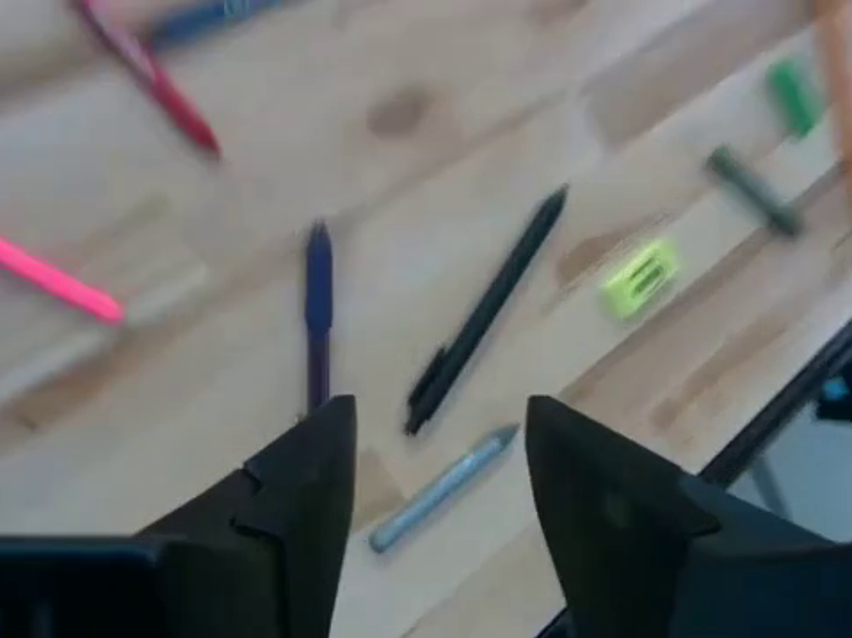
Shifting my gaze from the black pen seen at (484, 311) to the purple pen seen at (319, 320) in this shot, do my eyes move left or right? Answer: Left
Which side of the black pen seen at (484, 311) needs a block so the purple pen seen at (319, 320) can't slide sideways into it, right or left, from the camera's view? Answer: Left
With y measured upward from the image's bottom edge, which of the black pen seen at (484, 311) or the grey crayon comes first when sorting by y descending? Answer: The black pen
